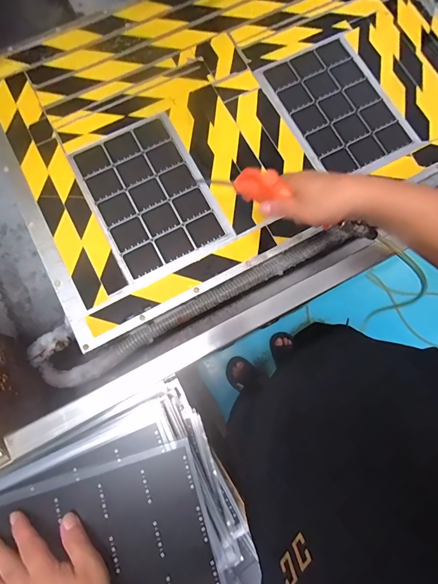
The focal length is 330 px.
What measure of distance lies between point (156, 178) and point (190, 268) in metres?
0.18

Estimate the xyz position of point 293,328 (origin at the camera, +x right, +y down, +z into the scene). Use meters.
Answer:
(0.306, 0.150, 1.329)

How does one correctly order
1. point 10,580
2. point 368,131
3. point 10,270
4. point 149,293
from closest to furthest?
point 10,580 < point 149,293 < point 368,131 < point 10,270

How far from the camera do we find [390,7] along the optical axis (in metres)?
0.66

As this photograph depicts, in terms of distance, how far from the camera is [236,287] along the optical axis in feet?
1.83

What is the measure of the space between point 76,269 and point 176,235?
17.5 centimetres

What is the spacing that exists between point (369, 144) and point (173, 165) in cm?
36.0

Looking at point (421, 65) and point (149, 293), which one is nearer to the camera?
point (149, 293)

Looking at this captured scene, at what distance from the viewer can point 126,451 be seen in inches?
15.72

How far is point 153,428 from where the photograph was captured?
404 mm

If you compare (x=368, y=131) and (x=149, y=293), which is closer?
(x=149, y=293)

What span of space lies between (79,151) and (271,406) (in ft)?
1.77

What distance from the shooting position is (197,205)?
1.860 feet

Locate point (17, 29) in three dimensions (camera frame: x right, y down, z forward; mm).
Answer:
(-537, -700, 871)

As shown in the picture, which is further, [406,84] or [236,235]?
[406,84]

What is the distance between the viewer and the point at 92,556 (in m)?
0.35

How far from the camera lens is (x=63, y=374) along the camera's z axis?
0.54 meters

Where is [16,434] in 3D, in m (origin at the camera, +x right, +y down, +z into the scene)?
(-0.234, 0.165, 0.378)

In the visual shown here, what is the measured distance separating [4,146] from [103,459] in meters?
0.55

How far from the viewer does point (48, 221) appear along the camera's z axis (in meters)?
0.55

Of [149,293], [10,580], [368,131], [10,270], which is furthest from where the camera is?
[10,270]

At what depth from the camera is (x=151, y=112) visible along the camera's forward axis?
0.60 metres

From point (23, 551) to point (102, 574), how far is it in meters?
0.09
